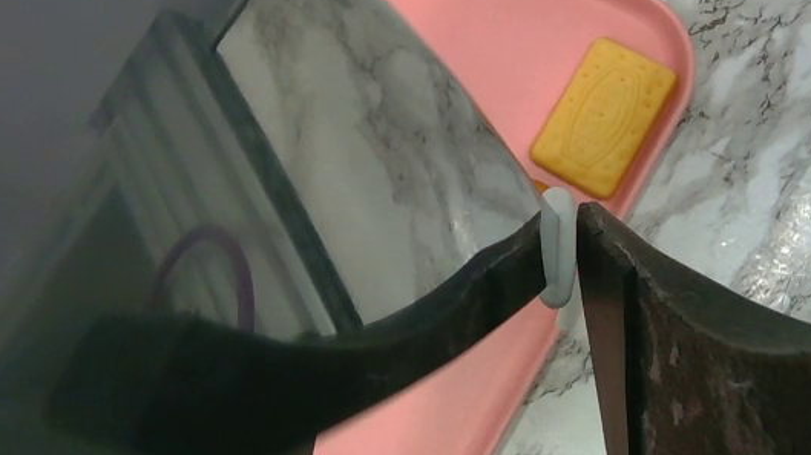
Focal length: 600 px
Q: How much more forward travel do the fingers need to be level with the yellow rectangular biscuit @ 600,121?
A: 0.072 m
Q: need to line the fingers up with the yellow rectangular biscuit @ 600,121, which way, left or right?
A: right
